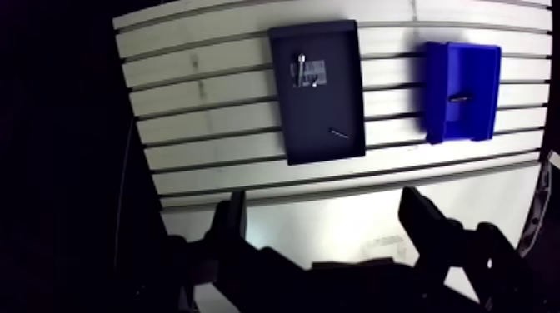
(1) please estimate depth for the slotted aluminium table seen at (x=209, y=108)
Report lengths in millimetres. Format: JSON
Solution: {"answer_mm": 496}
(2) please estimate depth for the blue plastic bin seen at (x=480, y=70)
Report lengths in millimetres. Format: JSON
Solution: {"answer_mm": 419}
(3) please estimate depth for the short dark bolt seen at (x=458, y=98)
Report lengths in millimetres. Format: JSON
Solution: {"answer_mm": 460}
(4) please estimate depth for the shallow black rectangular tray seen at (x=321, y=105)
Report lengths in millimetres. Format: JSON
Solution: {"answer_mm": 481}
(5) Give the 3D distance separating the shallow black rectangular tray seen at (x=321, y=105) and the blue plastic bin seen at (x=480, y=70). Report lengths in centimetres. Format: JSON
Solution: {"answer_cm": 27.6}
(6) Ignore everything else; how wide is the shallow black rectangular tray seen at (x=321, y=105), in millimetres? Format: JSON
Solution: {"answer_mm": 128}
